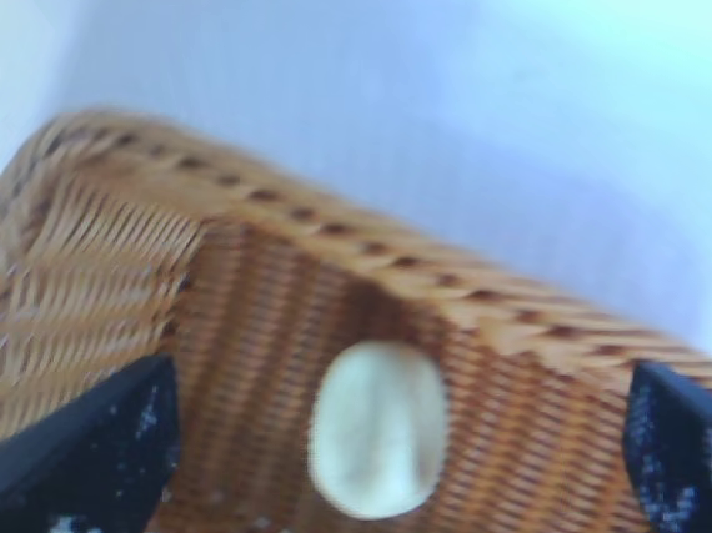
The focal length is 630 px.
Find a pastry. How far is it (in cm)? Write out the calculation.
Position in the image: (377, 427)
Opposite edges: (377, 341), (377, 518)
Apparent span = 518 - 341 = 177 px
Actual span ~ 6.7 cm
Depth = focal length * actual span / apparent span = 630 * 6.7 / 177 = 23.8 cm
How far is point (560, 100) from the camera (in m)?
0.254
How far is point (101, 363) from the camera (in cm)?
25.6
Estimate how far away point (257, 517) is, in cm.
28.0
